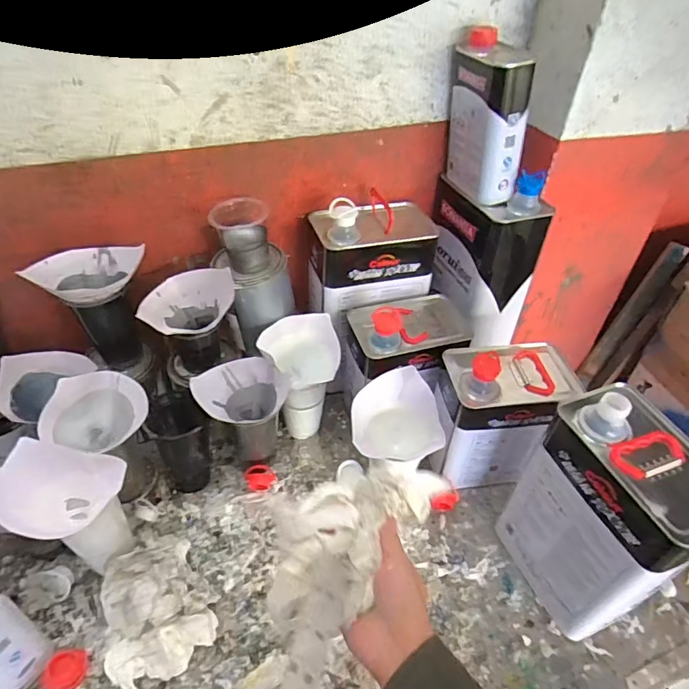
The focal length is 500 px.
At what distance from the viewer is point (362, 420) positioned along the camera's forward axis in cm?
62.0

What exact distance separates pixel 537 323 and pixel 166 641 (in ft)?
2.51

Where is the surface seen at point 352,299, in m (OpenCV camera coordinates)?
(0.013, -0.067, 0.739)

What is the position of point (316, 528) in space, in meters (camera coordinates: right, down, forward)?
(-0.025, 0.170, 0.458)

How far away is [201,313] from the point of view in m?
0.70

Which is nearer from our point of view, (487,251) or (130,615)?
(130,615)

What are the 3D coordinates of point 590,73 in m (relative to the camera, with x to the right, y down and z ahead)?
(0.306, -0.337, 0.616)

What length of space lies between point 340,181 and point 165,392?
401 millimetres

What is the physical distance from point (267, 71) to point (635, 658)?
0.83m

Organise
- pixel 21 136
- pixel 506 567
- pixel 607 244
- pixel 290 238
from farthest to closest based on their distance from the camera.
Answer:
pixel 607 244 → pixel 290 238 → pixel 506 567 → pixel 21 136

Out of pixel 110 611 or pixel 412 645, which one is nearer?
pixel 412 645

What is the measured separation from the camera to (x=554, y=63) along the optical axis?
65.1 centimetres

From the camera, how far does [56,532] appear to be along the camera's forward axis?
20.49 inches

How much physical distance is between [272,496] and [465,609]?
0.29m

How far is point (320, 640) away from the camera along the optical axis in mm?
396

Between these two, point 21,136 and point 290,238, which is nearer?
point 21,136

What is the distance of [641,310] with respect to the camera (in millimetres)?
958

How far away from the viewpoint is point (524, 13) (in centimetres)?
65.9

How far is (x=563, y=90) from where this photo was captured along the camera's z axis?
64.8 cm

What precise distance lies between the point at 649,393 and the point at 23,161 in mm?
1080

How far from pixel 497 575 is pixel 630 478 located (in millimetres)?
261

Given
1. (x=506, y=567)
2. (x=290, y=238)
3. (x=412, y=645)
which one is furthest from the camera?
(x=290, y=238)

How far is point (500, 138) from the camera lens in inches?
25.16
